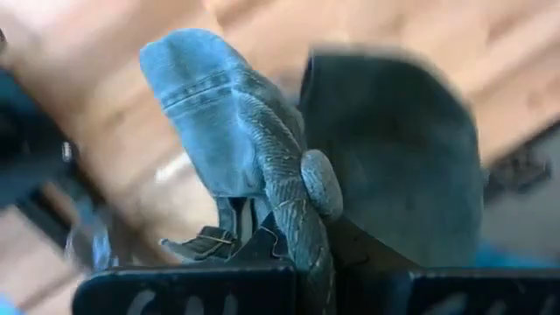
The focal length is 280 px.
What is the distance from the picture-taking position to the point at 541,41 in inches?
14.29

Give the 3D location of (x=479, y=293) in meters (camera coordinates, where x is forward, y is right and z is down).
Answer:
(0.036, 0.025, 0.017)

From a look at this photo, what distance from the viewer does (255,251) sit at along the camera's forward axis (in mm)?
64

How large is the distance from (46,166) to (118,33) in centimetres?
16.9

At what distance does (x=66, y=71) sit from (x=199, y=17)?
15.7cm

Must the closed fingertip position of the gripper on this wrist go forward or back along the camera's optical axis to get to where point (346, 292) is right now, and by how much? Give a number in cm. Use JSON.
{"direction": "back", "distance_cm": 4.8}

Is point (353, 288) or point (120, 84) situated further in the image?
point (120, 84)

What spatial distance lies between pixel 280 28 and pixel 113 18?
0.587 feet

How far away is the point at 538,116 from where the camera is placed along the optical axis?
393 mm

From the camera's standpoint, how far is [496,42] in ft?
1.17

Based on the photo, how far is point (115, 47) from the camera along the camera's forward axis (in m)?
0.30

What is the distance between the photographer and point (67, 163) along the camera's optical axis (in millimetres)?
320

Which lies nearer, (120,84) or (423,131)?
(423,131)

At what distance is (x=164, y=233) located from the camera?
370 millimetres

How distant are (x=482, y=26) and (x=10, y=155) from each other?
1.859 ft

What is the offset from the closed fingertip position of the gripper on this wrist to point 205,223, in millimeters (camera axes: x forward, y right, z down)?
(264, -112, 64)

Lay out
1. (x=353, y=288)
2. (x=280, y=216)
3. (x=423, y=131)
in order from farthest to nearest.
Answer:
(x=423, y=131) > (x=280, y=216) > (x=353, y=288)

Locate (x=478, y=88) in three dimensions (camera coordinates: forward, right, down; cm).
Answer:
(37.0, 25.8, -9.5)

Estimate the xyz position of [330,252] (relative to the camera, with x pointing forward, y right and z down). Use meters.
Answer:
(0.070, 0.012, 0.023)

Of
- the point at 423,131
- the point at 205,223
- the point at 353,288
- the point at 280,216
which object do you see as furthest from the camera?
the point at 205,223

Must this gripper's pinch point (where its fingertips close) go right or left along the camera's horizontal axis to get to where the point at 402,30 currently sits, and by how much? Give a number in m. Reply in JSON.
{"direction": "right", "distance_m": 0.134}

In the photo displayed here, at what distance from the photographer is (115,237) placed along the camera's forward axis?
331 mm

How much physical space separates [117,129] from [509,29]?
49.6 centimetres

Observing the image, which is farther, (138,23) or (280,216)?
(138,23)

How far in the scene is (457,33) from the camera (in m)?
0.35

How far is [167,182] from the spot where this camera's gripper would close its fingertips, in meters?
0.29
